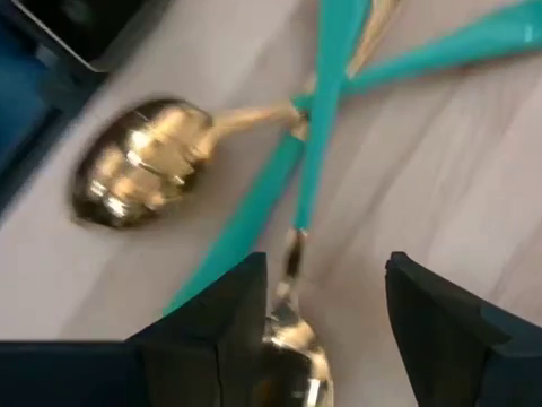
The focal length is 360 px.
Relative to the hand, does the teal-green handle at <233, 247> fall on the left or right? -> Left, I think.
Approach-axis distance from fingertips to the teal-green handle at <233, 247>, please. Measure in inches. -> 0.4 inches from the fingertips.
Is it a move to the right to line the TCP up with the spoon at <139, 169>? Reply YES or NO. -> NO.
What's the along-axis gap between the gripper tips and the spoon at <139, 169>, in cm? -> The spoon at <139, 169> is 1.5 centimetres ahead.
